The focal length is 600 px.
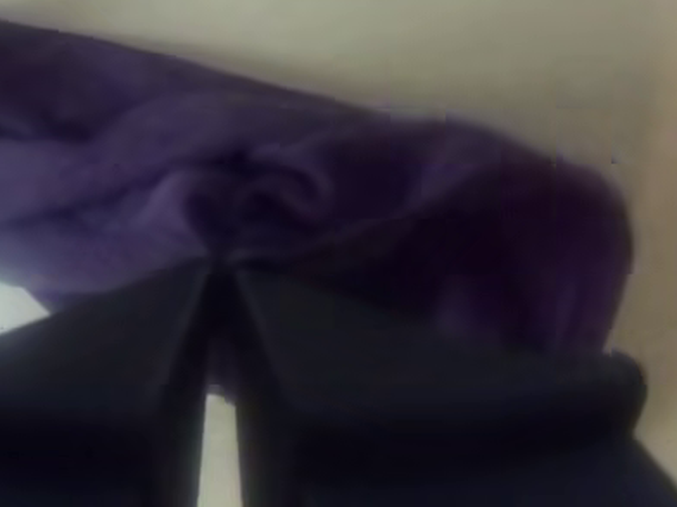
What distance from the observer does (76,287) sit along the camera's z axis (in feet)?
0.800

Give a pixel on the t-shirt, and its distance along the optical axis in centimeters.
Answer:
(85,121), 25.5 centimeters

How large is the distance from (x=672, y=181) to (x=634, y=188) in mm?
18

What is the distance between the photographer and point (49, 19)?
0.328 m

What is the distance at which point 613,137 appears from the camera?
9.17 inches

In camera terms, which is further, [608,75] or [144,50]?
[144,50]

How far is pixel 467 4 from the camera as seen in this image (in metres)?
0.257

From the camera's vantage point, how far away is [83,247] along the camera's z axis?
0.785 ft

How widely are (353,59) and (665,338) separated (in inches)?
7.50

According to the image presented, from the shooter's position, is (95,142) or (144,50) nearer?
(95,142)

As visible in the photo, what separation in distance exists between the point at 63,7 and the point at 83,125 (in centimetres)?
13.4

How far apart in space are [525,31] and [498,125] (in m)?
0.047

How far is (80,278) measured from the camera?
24.2 centimetres

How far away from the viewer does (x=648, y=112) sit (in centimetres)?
22.9

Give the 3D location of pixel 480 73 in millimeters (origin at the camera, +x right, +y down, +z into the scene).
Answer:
(66, -77, 252)

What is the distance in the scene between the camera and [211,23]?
29.2cm

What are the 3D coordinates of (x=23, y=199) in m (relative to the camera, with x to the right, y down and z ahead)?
(-0.143, -0.020, 0.244)
